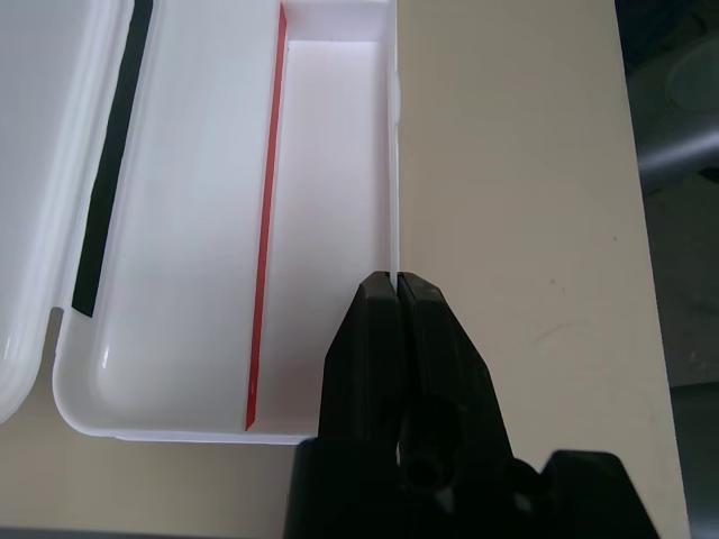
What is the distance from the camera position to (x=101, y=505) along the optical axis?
0.123 m

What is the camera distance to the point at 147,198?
0.452ft

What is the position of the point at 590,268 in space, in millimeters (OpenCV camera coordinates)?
(70, -1, 134)

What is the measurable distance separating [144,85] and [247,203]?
2.31 inches

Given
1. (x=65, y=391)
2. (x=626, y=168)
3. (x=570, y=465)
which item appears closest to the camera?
(x=570, y=465)

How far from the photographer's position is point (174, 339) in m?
0.124

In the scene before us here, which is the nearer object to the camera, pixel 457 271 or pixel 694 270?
pixel 457 271

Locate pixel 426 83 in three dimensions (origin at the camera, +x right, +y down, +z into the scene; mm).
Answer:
(24, -68, 159)

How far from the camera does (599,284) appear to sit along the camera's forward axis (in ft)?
0.433

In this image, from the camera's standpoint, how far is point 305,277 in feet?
0.434

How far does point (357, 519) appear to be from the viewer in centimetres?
5.3

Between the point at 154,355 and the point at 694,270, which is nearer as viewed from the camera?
the point at 154,355

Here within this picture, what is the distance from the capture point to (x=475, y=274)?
0.446 feet

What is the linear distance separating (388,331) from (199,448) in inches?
2.90

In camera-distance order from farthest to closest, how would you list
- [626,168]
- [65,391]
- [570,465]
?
1. [626,168]
2. [65,391]
3. [570,465]

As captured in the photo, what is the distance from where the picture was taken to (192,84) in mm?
150

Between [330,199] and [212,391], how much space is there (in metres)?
0.066

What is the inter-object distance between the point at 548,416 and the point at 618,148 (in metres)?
0.090

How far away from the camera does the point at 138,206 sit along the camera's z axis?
0.137m

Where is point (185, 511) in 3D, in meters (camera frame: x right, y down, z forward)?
(-0.048, 0.066, 0.121)

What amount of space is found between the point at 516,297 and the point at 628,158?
6.1cm

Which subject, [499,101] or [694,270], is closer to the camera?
[499,101]

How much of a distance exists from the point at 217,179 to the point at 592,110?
127mm
